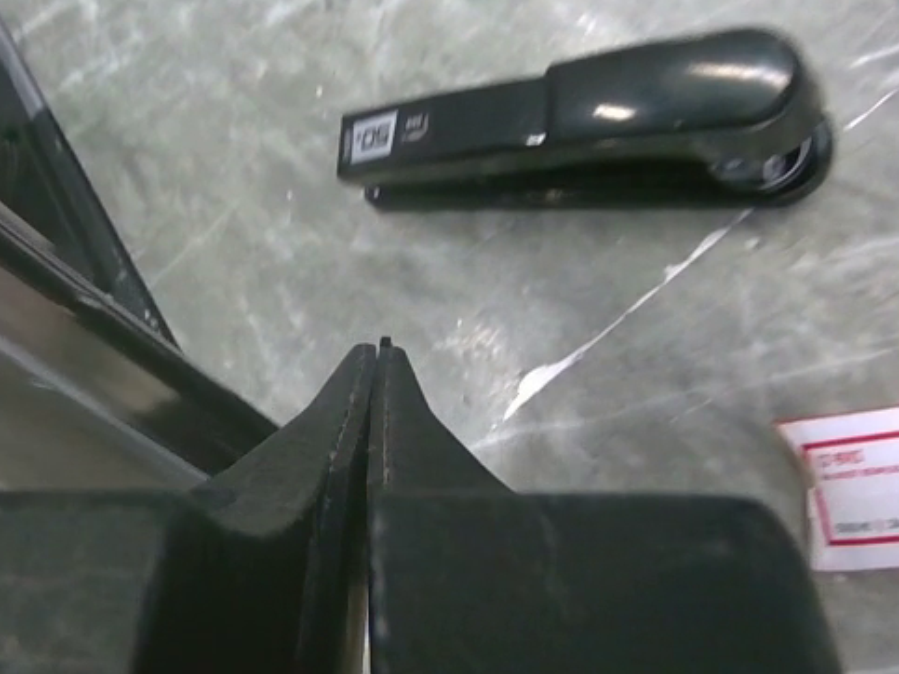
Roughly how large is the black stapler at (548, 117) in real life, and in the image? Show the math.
Actual size ≈ 14.5 cm
Edges: (343, 119), (827, 116)
Size in pixels = √((827 - 343)² + (119 - 116)²) = 484 px
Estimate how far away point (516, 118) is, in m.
0.206
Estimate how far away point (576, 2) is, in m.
0.256
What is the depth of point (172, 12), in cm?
34.8
